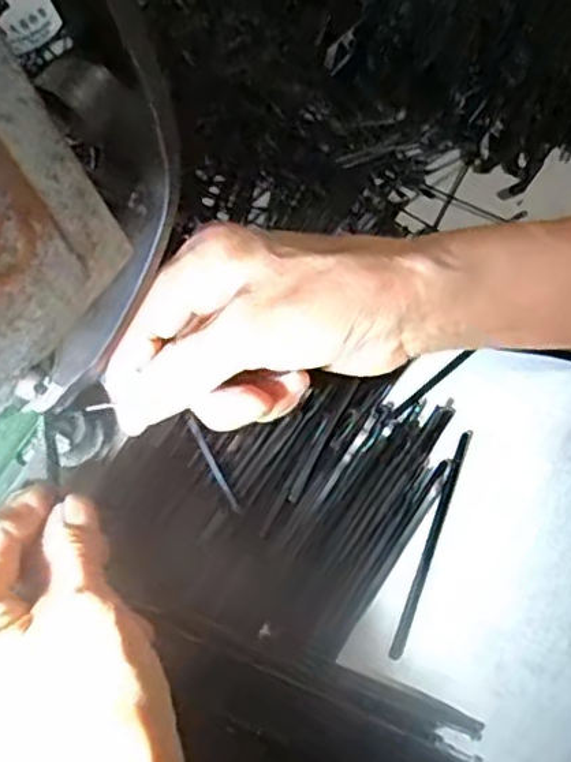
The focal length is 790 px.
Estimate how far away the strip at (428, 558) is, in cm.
33.6
